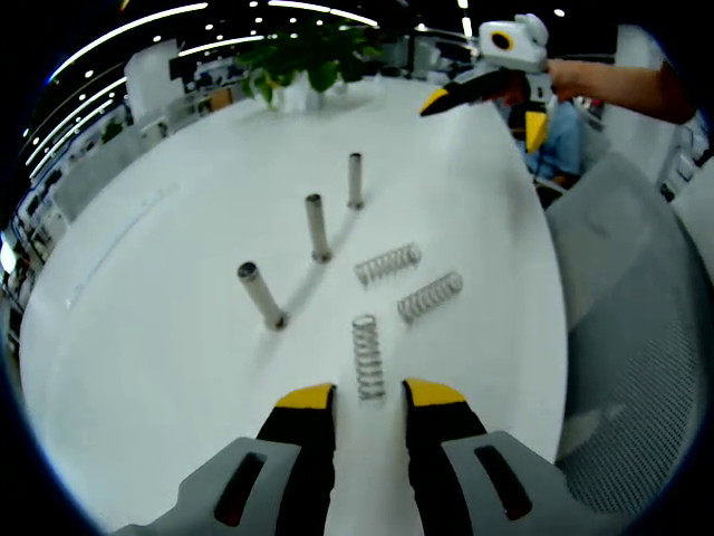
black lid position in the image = no black lid in this image
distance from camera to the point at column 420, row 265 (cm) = 18.9
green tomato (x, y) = no green tomato in this image
